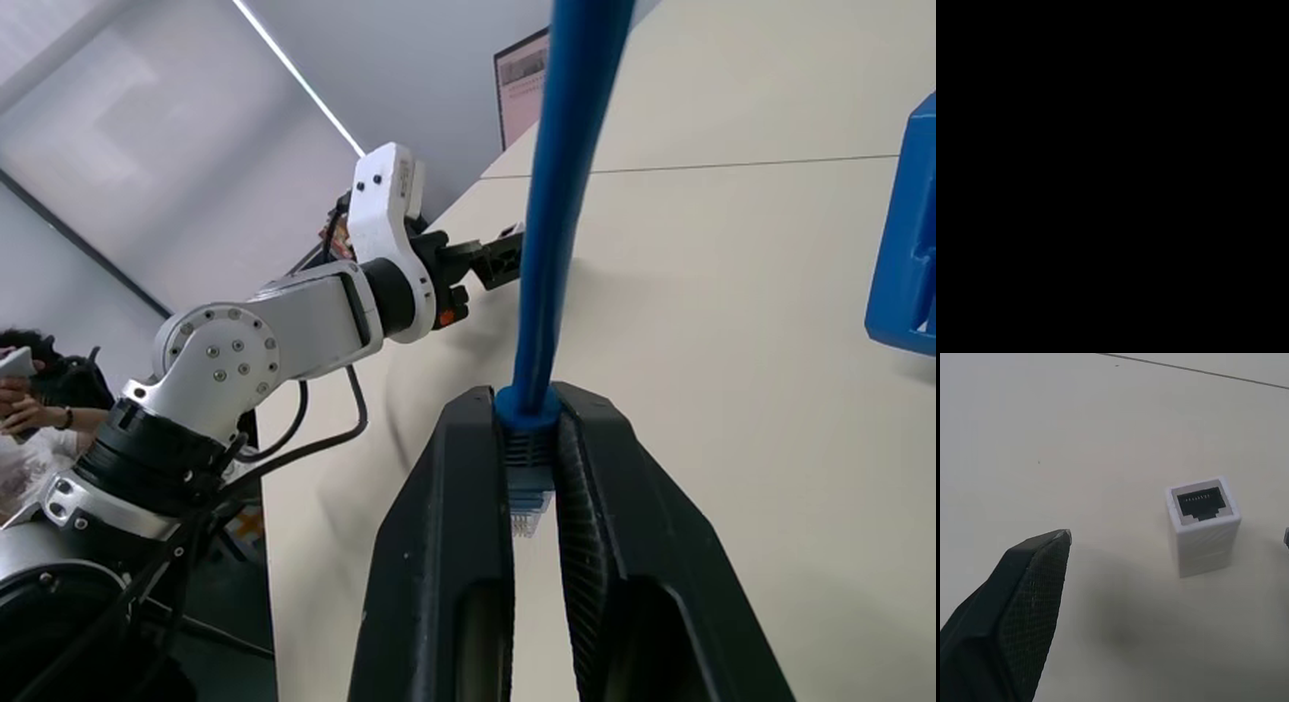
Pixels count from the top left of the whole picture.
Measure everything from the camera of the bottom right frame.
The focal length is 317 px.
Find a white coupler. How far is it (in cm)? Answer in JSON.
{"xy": [1203, 523], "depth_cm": 9.8}
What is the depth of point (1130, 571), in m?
0.120
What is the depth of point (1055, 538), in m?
0.089
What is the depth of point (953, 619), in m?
0.058
